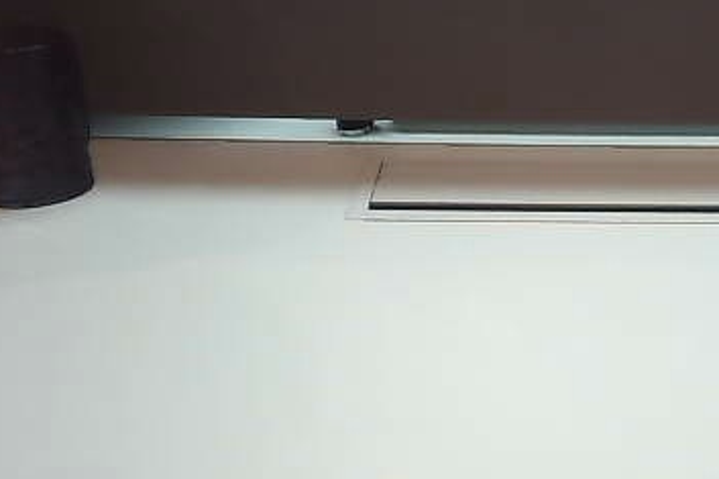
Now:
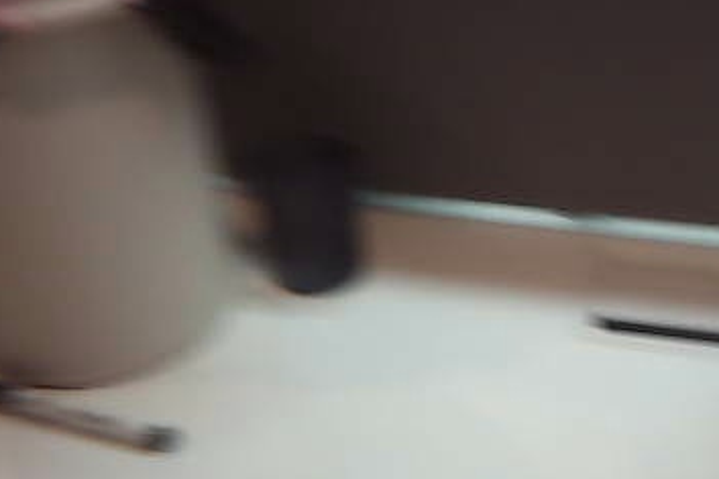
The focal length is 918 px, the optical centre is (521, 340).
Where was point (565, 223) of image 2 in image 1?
[338, 133]
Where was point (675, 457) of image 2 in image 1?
[479, 301]
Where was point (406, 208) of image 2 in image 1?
[138, 133]
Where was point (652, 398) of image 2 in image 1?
[447, 258]
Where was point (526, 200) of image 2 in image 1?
[285, 111]
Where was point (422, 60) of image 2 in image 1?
out of view
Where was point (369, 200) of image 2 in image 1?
[97, 129]
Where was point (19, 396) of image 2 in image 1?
out of view
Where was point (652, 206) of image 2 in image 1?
[426, 106]
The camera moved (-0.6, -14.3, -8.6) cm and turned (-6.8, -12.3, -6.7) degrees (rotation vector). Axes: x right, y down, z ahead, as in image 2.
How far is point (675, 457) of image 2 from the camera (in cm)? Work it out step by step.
Match in image 1: (479, 301)
Lens distortion: small
Without the rotation = (479, 301) rotated by (6.8, 12.3, 6.7) degrees = (690, 196)
Shift in y = 196 − 457 = -261 px
Pixels from centre = 196 − 340 = -144 px
Depth = (focal length × move down − pixels from centre × move ahead) ÷ shift = (918 × (-14.3) − (-144) × (-8.6)) ÷ (-261) = (-13127.4 − 1238.4) ÷ (-261) = -14365.8 ÷ (-261) = 55.0 cm
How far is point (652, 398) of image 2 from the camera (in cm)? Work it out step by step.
Match in image 1: (447, 258)
Lens distortion: small
Without the rotation = (447, 258) rotated by (6.8, 12.3, 6.7) degrees = (662, 149)
Shift in y = 149 − 398 = -249 px
Pixels from centre = 149 − 340 = -191 px
Depth = (focal length × move down − pixels from centre × move ahead) ÷ shift = (918 × (-14.3) − (-191) × (-8.6)) ÷ (-249) = (-13127.4 − 1642.6) ÷ (-249) = -14770 ÷ (-249) = 59.3 cm
